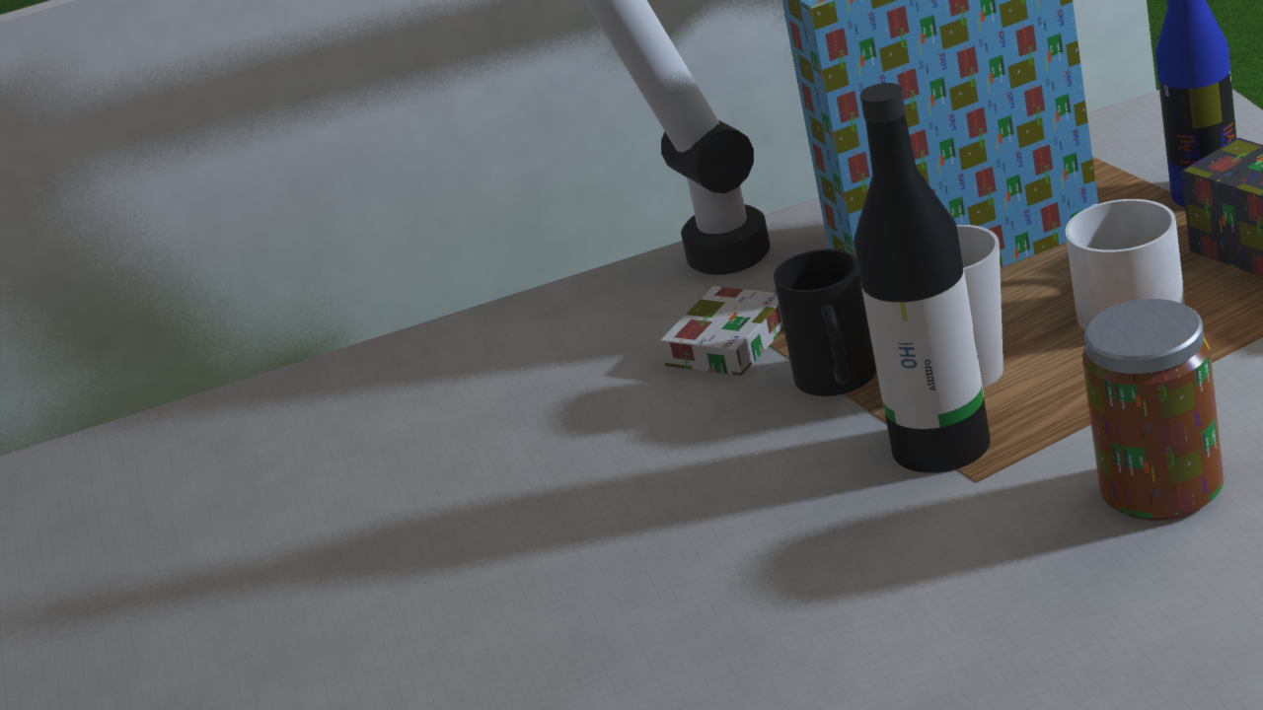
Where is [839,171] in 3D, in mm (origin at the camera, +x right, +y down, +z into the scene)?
(169, -150, 2054)

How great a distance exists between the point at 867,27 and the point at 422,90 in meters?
0.520

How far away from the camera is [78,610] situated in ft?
6.510

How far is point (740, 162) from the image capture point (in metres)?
2.207

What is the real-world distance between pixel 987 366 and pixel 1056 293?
14.7cm

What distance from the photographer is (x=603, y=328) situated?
2.206 m

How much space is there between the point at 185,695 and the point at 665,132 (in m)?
0.686

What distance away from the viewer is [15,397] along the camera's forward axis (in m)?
2.383

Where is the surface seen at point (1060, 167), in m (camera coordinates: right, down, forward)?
(0.363, -0.159, 2.134)

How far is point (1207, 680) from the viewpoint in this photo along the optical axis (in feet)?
5.358

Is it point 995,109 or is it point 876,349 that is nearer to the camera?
point 876,349

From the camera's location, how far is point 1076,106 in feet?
6.940

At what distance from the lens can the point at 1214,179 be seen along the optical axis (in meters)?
2.048

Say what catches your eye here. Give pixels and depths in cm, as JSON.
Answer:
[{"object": "bottle", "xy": [917, 303], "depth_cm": 183.0}, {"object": "mug", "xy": [1123, 255], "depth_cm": 197.5}]

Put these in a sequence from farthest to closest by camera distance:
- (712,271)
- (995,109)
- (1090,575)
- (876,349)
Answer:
(712,271) > (995,109) > (876,349) > (1090,575)

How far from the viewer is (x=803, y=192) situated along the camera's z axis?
251.5 centimetres

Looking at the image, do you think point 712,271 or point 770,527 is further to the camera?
point 712,271

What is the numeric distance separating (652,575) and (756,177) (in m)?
0.722
